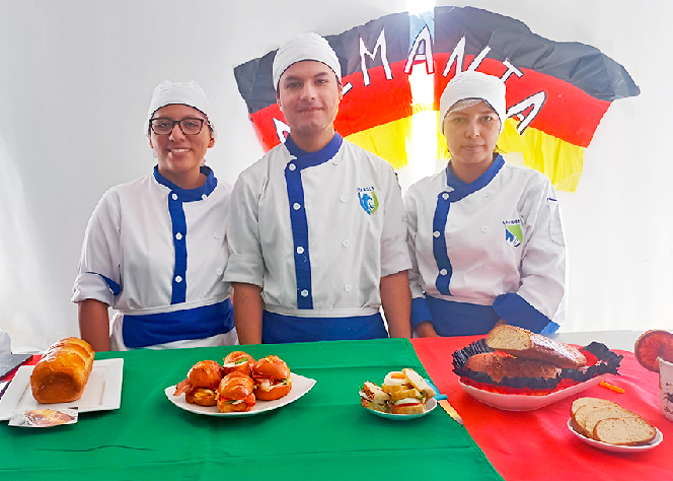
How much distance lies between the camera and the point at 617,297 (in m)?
3.37

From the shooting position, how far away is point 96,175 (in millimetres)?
3250

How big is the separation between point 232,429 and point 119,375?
40 centimetres

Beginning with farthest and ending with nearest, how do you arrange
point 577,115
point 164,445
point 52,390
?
point 577,115 → point 52,390 → point 164,445

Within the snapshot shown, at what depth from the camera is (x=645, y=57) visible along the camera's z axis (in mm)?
3225

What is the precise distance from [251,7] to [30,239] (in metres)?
1.96

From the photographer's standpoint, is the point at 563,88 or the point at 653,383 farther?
the point at 563,88

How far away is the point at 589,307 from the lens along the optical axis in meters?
3.38

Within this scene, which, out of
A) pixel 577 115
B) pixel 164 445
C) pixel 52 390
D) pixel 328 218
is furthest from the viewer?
pixel 577 115

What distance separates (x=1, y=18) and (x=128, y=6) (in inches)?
30.8

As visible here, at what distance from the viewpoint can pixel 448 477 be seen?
0.84m

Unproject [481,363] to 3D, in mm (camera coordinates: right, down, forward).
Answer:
(308, 261, 1141)

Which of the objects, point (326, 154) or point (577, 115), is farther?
point (577, 115)

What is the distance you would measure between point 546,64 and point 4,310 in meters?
3.70

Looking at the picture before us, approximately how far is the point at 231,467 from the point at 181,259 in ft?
4.01

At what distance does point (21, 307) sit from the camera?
3457mm

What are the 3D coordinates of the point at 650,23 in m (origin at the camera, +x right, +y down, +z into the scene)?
(1.86, -1.28, 3.21)

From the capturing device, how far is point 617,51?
3217 mm

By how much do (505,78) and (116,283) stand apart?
244 centimetres

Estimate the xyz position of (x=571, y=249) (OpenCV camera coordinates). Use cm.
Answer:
(144, 5, 332)

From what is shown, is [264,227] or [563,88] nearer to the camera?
[264,227]

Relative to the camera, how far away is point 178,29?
315cm

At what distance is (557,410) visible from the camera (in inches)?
42.6
